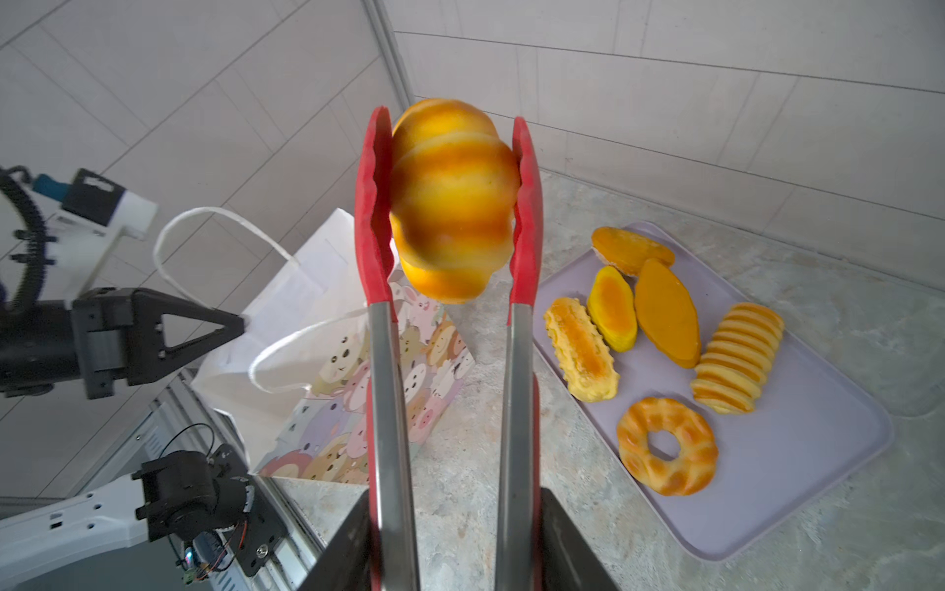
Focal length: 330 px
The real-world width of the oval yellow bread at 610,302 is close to 61 mm.
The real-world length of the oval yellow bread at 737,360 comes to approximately 142 mm.
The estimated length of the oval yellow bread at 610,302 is 120 mm.
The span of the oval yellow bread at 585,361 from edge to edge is 63 mm.
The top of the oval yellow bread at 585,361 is 47 mm above the countertop.
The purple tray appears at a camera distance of 382 mm.
